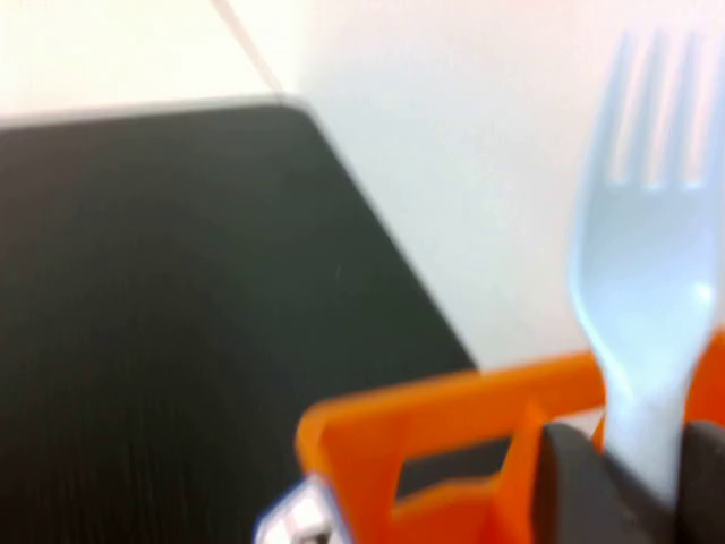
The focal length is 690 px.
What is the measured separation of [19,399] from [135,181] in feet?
0.595

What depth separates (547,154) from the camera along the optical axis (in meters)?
0.298

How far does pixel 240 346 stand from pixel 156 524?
0.100m

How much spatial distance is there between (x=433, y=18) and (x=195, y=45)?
1.035 feet

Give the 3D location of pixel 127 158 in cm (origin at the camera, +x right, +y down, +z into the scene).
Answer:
(-15.9, -8.8, 47.2)

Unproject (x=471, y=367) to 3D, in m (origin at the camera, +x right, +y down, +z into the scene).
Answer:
(0.058, 0.042, 0.359)

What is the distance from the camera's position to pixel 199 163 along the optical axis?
47.5 cm

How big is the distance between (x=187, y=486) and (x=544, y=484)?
0.224 m

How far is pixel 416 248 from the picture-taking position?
0.421 meters

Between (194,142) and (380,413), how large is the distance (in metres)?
0.365

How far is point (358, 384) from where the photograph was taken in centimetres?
34.2

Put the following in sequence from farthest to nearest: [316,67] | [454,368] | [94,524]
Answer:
1. [316,67]
2. [454,368]
3. [94,524]

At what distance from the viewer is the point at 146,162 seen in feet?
1.539

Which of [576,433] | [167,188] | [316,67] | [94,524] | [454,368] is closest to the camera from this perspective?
[576,433]

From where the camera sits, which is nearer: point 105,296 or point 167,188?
point 105,296

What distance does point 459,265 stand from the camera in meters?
0.388

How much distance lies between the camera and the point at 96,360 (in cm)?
33.8

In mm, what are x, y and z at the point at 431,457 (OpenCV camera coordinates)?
(32, 78, 315)

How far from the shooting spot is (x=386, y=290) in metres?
0.396

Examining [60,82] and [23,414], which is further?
[60,82]

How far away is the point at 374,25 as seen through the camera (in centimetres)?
42.4

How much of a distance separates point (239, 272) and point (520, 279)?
0.523 feet

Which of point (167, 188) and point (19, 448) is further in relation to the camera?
point (167, 188)
